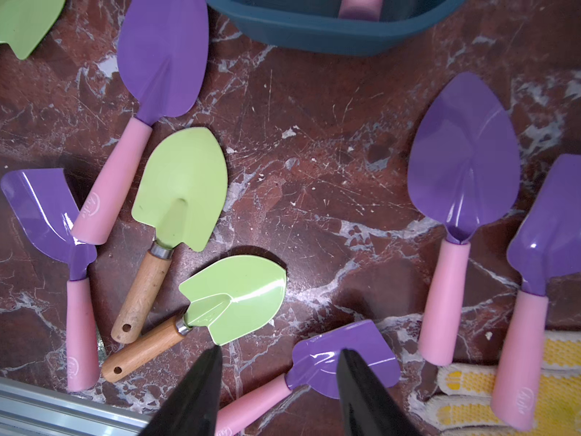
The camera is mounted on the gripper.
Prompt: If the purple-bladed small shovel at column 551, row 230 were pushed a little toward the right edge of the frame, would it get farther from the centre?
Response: yes

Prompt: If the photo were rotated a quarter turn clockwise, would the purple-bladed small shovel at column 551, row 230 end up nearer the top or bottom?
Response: bottom

